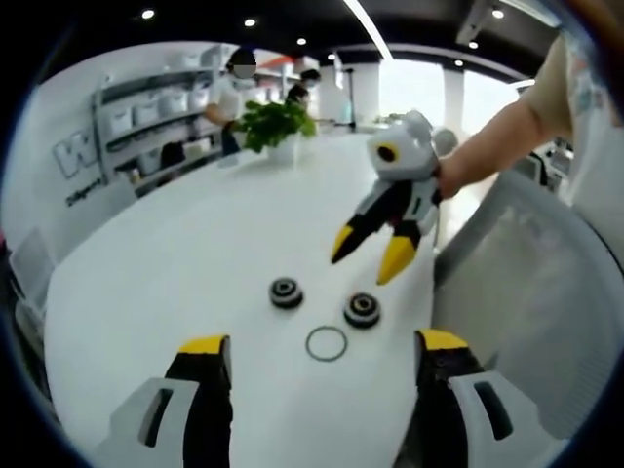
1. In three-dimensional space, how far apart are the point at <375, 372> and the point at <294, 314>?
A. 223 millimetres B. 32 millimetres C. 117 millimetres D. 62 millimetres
C
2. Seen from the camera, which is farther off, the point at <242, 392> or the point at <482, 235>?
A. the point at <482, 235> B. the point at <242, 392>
A
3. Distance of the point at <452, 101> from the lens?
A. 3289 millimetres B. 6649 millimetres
A
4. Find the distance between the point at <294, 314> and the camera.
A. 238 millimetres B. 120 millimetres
A
